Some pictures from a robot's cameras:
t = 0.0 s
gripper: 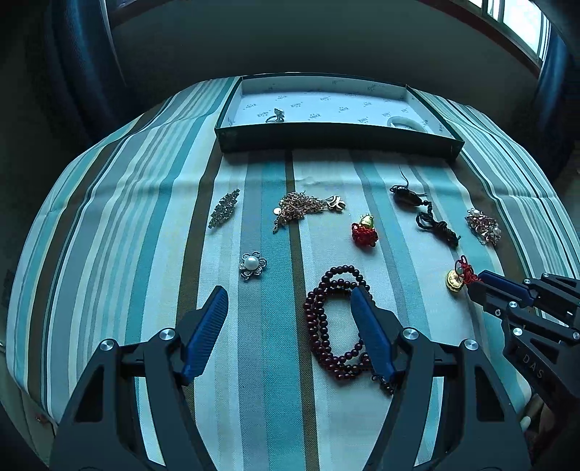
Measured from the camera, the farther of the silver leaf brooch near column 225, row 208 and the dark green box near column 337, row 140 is the dark green box.
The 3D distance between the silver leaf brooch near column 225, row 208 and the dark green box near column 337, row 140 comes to 14.9 cm.
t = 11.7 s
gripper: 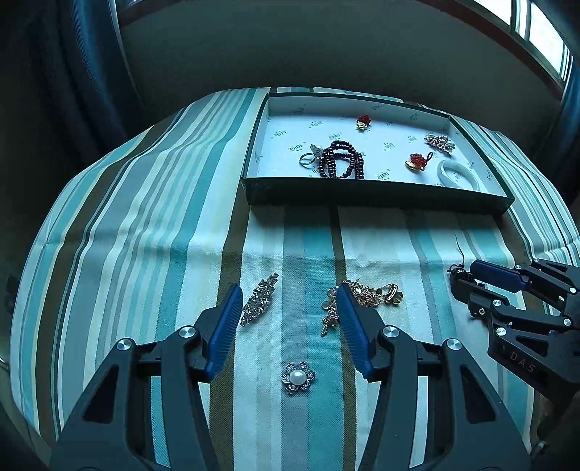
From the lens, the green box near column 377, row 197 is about 19.2 cm away.
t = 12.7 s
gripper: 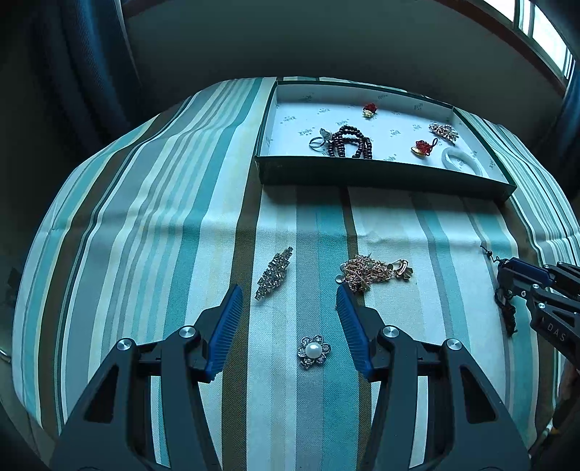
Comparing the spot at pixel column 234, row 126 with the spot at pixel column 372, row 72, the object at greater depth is the spot at pixel column 372, row 72.
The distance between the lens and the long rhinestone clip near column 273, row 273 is 15.6 cm.
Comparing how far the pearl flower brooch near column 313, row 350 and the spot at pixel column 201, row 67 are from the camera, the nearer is the pearl flower brooch near column 313, row 350.
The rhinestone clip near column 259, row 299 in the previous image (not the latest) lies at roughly 15.2 cm from the camera.
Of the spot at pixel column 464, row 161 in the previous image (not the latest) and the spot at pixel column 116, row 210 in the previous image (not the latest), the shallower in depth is the spot at pixel column 116, row 210 in the previous image (not the latest).
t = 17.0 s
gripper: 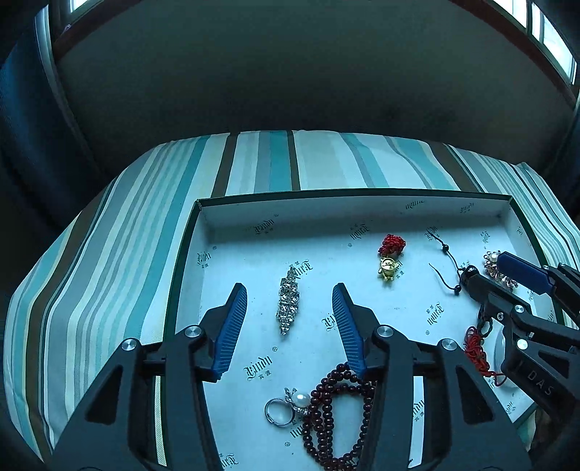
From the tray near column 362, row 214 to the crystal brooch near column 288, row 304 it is 9.2 cm.
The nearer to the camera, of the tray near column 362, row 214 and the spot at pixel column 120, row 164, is the tray near column 362, row 214.
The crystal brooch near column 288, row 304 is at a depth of 13.8 cm.
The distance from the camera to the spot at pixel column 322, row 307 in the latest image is 14.3 cm.
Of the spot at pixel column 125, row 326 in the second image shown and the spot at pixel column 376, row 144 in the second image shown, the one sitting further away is the spot at pixel column 376, row 144 in the second image shown.
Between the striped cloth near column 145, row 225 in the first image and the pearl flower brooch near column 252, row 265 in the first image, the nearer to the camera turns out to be the pearl flower brooch.
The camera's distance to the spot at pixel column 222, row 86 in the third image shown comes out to 42.2 cm.
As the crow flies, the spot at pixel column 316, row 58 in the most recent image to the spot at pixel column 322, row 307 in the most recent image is 48.6 cm.
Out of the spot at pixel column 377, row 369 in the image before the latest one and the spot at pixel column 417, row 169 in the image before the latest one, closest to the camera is the spot at pixel column 377, row 369 in the image before the latest one.
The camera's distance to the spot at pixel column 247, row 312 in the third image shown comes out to 14.9 cm.
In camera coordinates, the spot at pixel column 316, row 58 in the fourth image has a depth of 36.7 cm.
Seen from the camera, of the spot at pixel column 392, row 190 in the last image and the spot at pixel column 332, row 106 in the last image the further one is the spot at pixel column 332, row 106 in the last image.
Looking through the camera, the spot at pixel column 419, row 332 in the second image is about 13.7 cm away.
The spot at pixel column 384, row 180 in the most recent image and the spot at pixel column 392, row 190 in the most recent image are 6.4 cm apart.
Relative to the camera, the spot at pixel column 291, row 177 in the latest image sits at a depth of 23.8 cm.
